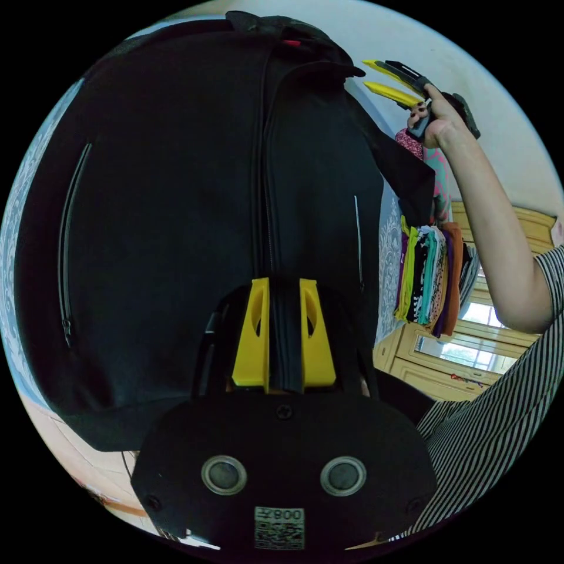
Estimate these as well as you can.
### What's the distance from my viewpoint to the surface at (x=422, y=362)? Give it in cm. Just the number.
118.4

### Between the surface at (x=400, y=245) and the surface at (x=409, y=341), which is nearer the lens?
surface at (x=400, y=245)

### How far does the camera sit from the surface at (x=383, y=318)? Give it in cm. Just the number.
46.8

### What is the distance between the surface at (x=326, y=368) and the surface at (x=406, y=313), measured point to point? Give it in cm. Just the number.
63.2

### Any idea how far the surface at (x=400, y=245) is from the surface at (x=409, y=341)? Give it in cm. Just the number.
132.7

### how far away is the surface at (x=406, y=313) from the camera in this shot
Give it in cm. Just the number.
51.7

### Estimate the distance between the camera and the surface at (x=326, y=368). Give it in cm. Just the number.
6.7

